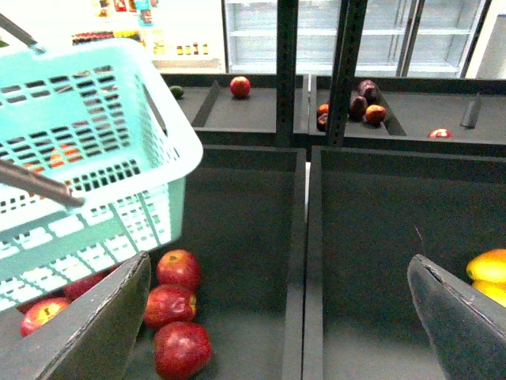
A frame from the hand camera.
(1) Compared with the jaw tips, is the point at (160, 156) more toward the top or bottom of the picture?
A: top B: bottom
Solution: A
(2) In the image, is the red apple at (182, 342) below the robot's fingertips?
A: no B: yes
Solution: B
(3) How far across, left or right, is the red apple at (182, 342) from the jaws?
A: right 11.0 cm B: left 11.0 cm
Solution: B
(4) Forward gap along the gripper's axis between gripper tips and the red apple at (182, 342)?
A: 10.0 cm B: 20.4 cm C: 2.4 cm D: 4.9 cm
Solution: B
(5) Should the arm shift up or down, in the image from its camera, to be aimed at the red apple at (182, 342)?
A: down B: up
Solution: A
